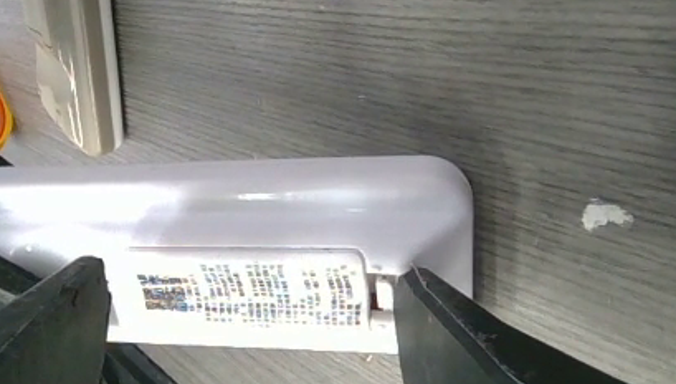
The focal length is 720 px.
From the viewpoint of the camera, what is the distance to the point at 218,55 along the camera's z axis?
21.7 centimetres

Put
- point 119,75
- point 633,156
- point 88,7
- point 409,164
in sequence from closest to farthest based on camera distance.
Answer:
1. point 633,156
2. point 409,164
3. point 88,7
4. point 119,75

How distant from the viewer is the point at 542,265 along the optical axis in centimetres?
15.4

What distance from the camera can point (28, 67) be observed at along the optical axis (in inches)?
14.71

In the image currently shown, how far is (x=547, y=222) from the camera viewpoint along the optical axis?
0.148 meters

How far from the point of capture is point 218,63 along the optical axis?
21.9cm

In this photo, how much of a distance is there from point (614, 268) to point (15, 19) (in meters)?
0.325

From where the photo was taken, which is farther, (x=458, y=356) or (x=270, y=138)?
(x=270, y=138)

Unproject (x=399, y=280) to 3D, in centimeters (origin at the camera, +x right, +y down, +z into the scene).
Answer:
(1.2, 1.8, 14.6)

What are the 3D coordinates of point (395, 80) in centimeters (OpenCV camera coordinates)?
(1.3, -2.5, 16.4)

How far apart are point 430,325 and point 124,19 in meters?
0.187

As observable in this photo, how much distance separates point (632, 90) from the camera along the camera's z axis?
12.3cm

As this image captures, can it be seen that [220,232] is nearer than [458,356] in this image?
No

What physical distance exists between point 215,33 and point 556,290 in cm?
12.2

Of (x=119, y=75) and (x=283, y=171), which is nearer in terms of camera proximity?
(x=283, y=171)

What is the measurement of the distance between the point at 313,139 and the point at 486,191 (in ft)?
0.191

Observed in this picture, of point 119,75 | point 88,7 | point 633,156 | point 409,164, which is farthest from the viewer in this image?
point 119,75

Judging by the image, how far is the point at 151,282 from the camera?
6.33 inches

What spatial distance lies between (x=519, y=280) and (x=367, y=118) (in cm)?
5.2

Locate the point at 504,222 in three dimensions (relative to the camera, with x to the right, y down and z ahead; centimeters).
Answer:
(3.5, 0.6, 15.7)

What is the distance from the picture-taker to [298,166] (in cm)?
15.8

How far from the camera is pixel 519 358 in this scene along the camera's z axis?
0.095 metres

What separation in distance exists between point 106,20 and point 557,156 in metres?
0.181
